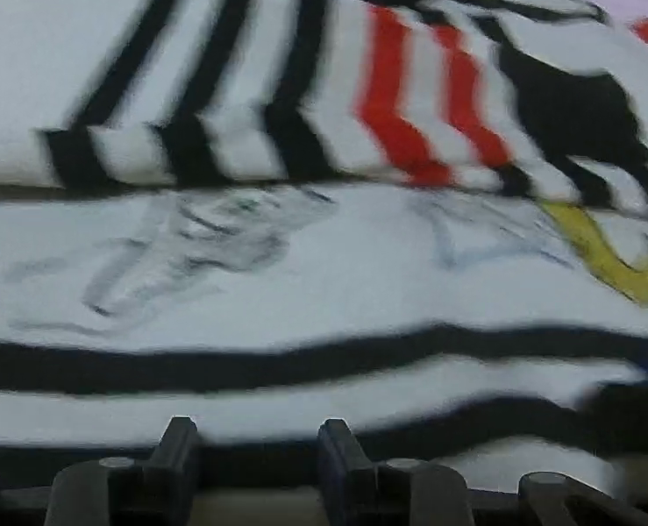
Input: If I drew a straight line from the surface at (338, 80) to the surface at (67, 224), how long would it be? Tell me briefly.
Output: The Euclidean distance from the surface at (338, 80) to the surface at (67, 224) measures 12.9 cm.
Input: So how far is the surface at (241, 312) from the surface at (356, 184)? Tell me briefly.
Output: The distance separating the surface at (241, 312) and the surface at (356, 184) is roughly 7.7 cm.
Input: Now find how far the surface at (406, 44) is from the surface at (129, 109). Tell me briefly.
Output: The distance of the surface at (129, 109) from the surface at (406, 44) is about 13.5 cm.
Input: Please report the distance between the lens and the surface at (67, 224). Tell me briefly.
Output: The distance from the camera to the surface at (67, 224) is 21.5 cm.
Input: please estimate depth for the surface at (129, 109)
Tell me briefly.
Output: The depth of the surface at (129, 109) is 24.3 cm.
